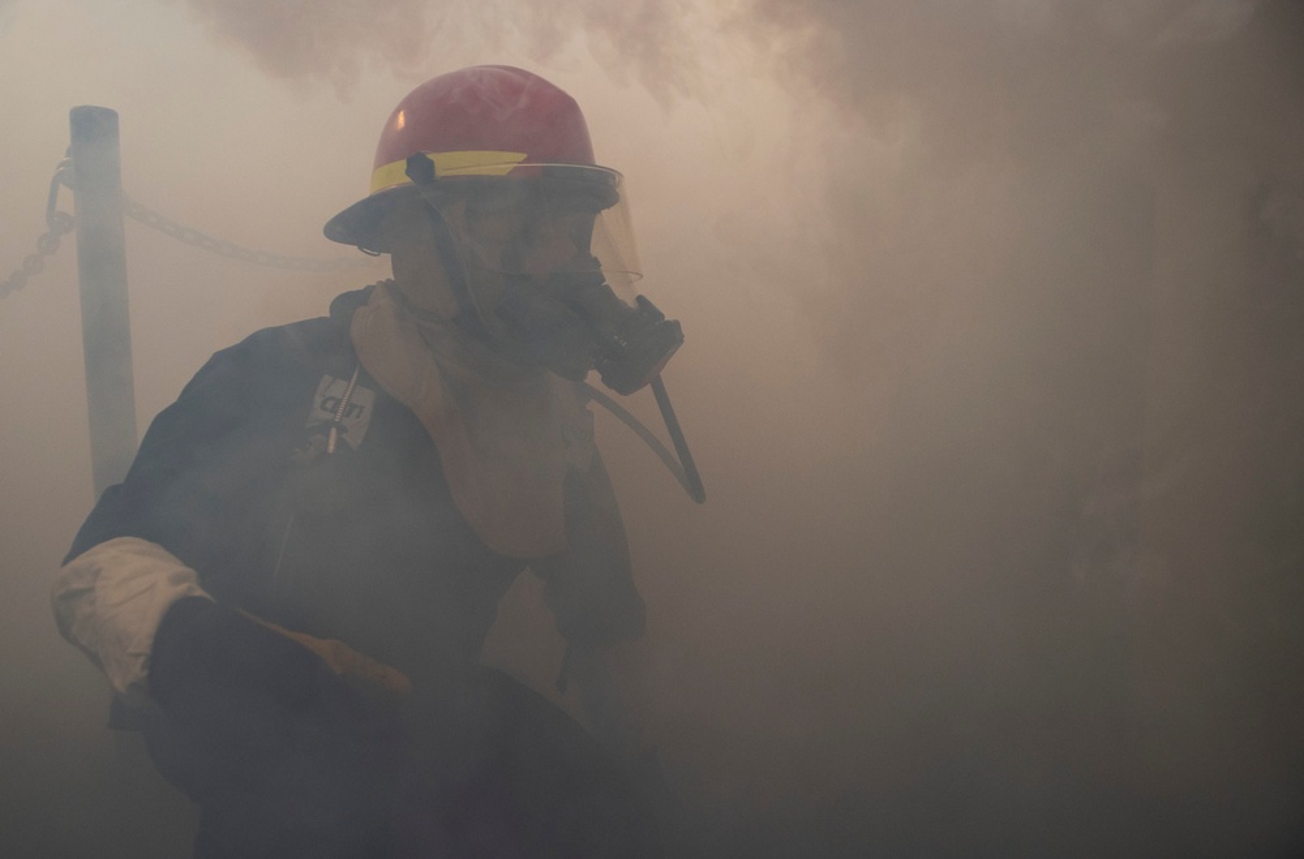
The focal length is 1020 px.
**The red helmet — how wide is it in reality? Give it in mm. Roughly is fine. Use a full sentence.**
The span of the red helmet from edge to edge is 268 mm.

**Could you check which is nearer to the camera, the red helmet or the mask hose near column 653, row 442? Use a full sentence.**
From the camera's viewpoint, the closer of the red helmet and the mask hose near column 653, row 442 is the red helmet.

**Find the true width of the black respirator mask near column 558, row 312. Give it in mm. Roughly is fine. Use a full sentence.**
Measured across, the black respirator mask near column 558, row 312 comes to 172 mm.

